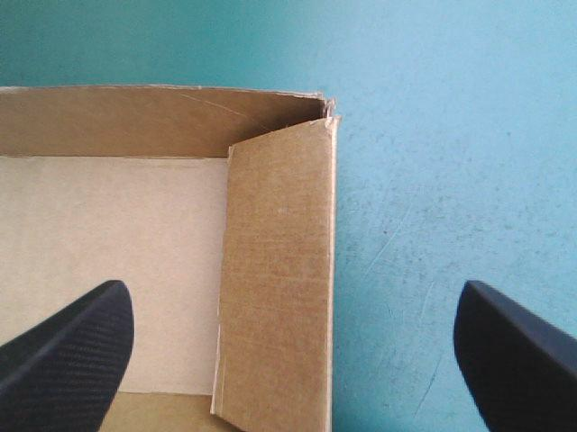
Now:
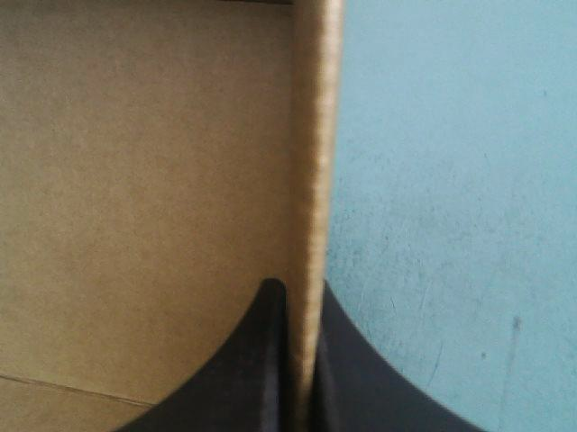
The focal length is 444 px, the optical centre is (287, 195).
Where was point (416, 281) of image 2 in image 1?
[415, 281]
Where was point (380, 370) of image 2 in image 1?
on the gripper
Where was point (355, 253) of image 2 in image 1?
[348, 247]
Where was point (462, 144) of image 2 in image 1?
[481, 120]
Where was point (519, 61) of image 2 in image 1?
[558, 17]
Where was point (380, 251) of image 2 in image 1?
[377, 246]
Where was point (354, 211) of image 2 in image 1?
[349, 199]
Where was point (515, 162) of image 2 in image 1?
[543, 142]
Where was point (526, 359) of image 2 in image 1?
hidden
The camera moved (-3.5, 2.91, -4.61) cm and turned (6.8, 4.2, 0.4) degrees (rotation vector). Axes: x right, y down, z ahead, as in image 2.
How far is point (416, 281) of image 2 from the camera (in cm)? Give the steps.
In image 1: (415, 281)
Lens distortion: small
Without the rotation = (415, 281) rotated by (-6.8, -4.2, -0.4) degrees = (384, 334)
Disparity in y = 334 - 281 = 53 px
Pixels from centre = 334 - 195 = 139 px
Depth = (focal length * move down - pixels from centre * move ahead) / disparity = (444 * 2.91 - 139 * (-4.61)) / 53 = (1292.04 - (-640.79)) / 53 = 1932.83 / 53 = 36.5 cm
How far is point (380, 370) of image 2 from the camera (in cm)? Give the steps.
In image 1: it moves with the camera, so can't triangulate
Depth ≈ 7.7 cm
